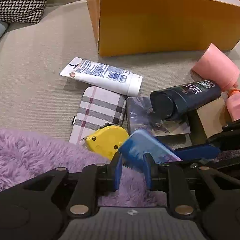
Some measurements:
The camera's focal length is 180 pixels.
How far off is the orange box at 168,27 from the pink cup at 215,70 (centimetres)? Answer in a sentence. Answer: Measured in 3D, the distance from the pink cup at 215,70 to the orange box at 168,27 is 10 centimeters.
how far is it pixel 8,90 to the plaid case at 98,110
I need it in centimetres. Answer in a sentence. Answer: Pixel 8,90 and the plaid case at 98,110 are 15 centimeters apart.
Find the distance between the yellow tape measure at 105,142 and the camera. I need it in centimetres. Answer in a sentence. Answer: The estimated depth of the yellow tape measure at 105,142 from the camera is 19 centimeters.
If I'm looking through this camera, how far away is pixel 8,90 (centimetres)? Answer in a sentence. Answer: The estimated depth of pixel 8,90 from the camera is 23 centimeters.
Find the distance between the pink cup at 215,70 and the camera. I need it in centimetres. Answer in a sentence. Answer: The estimated depth of the pink cup at 215,70 from the camera is 23 centimeters.
The dark shampoo bottle at 184,99 is how far from pixel 158,156 (centimetres)? Answer in a sentence. Answer: From pixel 158,156 to the dark shampoo bottle at 184,99 it is 7 centimeters.
